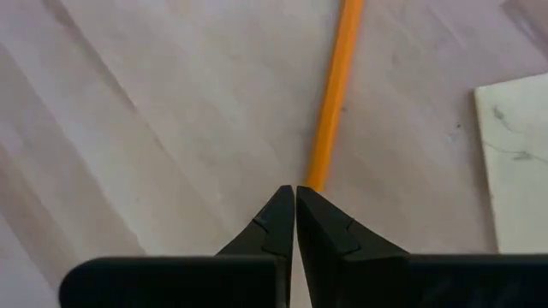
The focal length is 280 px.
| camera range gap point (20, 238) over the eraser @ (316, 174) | 6.1 centimetres |
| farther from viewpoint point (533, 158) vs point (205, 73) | point (205, 73) |
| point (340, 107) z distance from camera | 10.7 centimetres |
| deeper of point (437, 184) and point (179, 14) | point (179, 14) |
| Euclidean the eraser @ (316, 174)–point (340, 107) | 2.8 centimetres |
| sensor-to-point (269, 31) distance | 11.2 centimetres |
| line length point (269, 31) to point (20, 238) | 19.6 centimetres |
